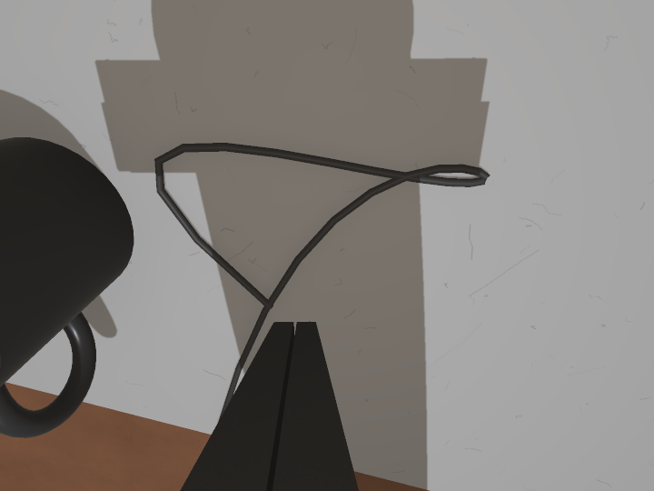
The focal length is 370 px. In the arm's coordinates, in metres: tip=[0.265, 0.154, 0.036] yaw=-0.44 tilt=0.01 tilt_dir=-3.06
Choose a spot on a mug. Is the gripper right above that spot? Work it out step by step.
Mug: at (54, 267)
Spot straight below the gripper: (309, 238)
Error right in the picture: about -0.085 m
Error up in the picture: about 0.012 m, after correcting for the viewing angle (in raw pixels, the point is below the landing spot)
Picture right, in the arm's axes = (cos(yaw), sin(yaw)) = (cos(-0.44), sin(-0.44)) = (0.905, -0.426)
Picture up, in the arm's axes = (-sin(yaw), cos(yaw)) = (0.426, 0.905)
Move = error right * picture right + error up * picture up = -0.085 * (0.905, -0.426) + 0.012 * (0.426, 0.905) = (-0.072, 0.047) m
Goal = tip + move = (0.265, 0.154) + (-0.072, 0.047) = (0.193, 0.201) m
Distance to move = sqrt((-0.072)^2 + 0.047^2) = 0.086 m
Lined up (within 0.02 m)? 0.086 >= 0.02, so no
